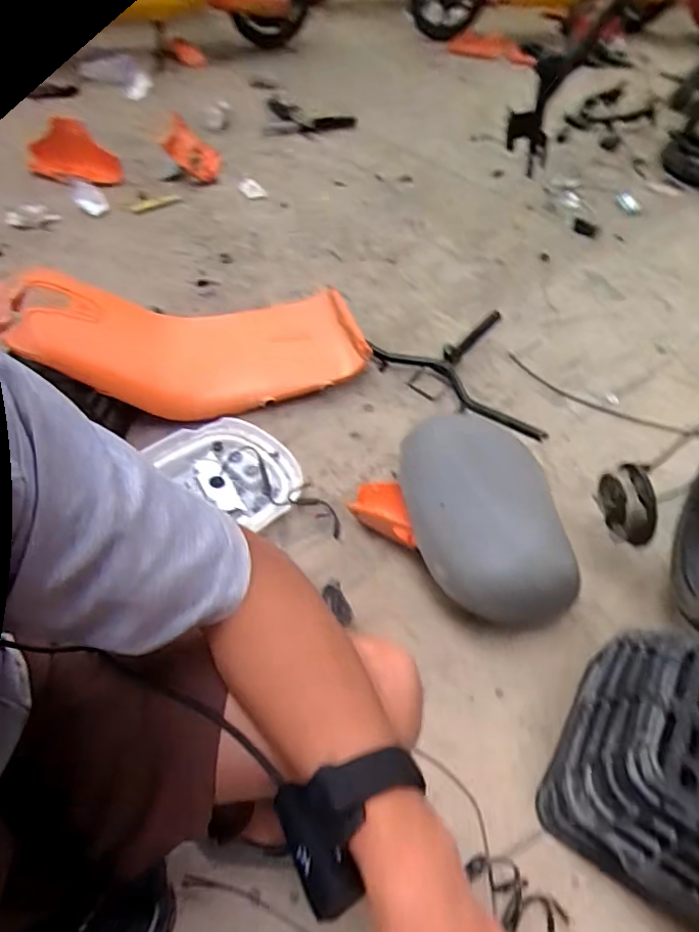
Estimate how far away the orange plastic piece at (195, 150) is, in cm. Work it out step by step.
Endpoints: (168, 132), (218, 180)
Actual size ≈ 19.9 cm
Size in pixels = √((218 - 168)² + (180 - 132)²) = 69 px
Focal length ≈ 580 px
Depth = focal length × actual size / size in pixels = 580 × 19.9 / 69 = 167.3 cm
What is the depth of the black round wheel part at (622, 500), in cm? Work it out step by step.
Endpoints: (632, 463), (632, 547)
Actual size ≈ 12.7 cm
Size in pixels = 547 - 463 = 84 px
Depth = focal length × actual size / size in pixels = 580 × 12.7 / 84 = 87.7 cm
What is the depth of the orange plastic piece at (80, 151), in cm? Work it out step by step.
Endpoints: (27, 152), (120, 161)
Actual size ≈ 25.2 cm
Size in pixels = √((120 - 27)² + (161 - 152)²) = 93 px
Depth = focal length × actual size / size in pixels = 580 × 25.2 / 93 = 157.2 cm
